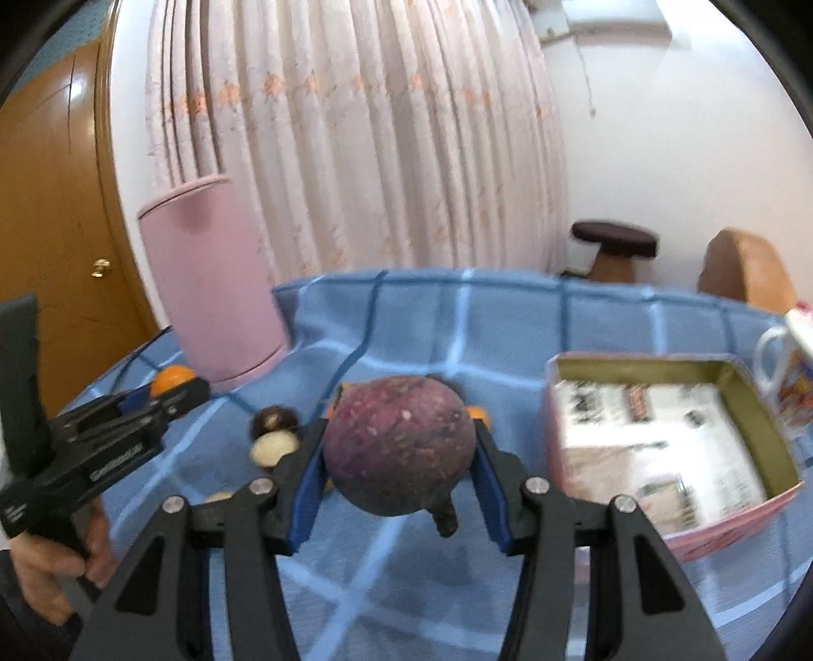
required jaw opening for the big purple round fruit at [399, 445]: 47 mm.
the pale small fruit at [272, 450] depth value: 193 mm.
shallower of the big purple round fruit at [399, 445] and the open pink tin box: The big purple round fruit.
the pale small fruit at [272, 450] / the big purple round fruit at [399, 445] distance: 146 mm.
